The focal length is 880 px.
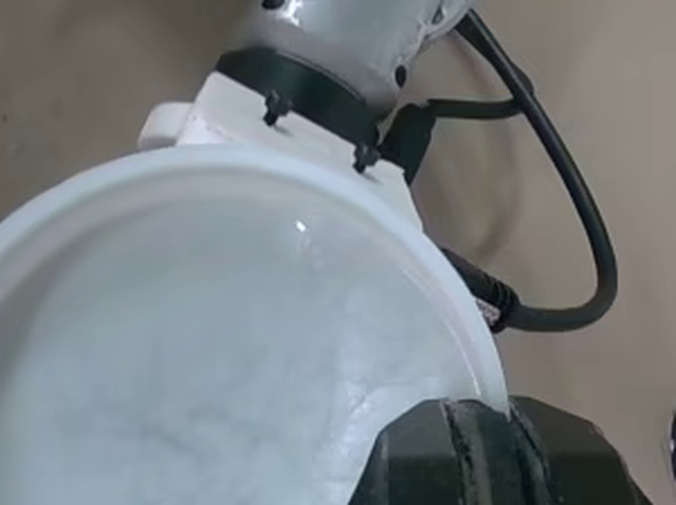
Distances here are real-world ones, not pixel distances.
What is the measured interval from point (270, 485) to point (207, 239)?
0.104 feet

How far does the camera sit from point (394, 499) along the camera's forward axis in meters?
0.068

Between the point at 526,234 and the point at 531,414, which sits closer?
the point at 531,414

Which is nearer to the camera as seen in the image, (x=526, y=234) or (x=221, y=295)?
(x=221, y=295)

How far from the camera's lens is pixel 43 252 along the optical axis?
0.097m

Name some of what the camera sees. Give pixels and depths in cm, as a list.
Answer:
- white lid (167, 479): 10.8 cm

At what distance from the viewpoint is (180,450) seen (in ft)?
0.358

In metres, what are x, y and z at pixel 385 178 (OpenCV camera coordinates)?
(0.011, -0.017, 0.207)

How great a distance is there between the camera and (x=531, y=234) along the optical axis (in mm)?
310

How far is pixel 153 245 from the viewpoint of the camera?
4.11 inches

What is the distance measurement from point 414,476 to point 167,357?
47 mm

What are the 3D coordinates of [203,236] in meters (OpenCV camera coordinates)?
(-0.016, -0.002, 0.107)

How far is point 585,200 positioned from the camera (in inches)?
10.21

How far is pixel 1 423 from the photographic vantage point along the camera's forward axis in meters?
0.100

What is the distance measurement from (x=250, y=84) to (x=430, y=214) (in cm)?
9.5

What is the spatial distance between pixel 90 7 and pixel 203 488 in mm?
205

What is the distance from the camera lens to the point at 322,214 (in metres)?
0.107

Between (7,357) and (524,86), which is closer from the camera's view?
(7,357)
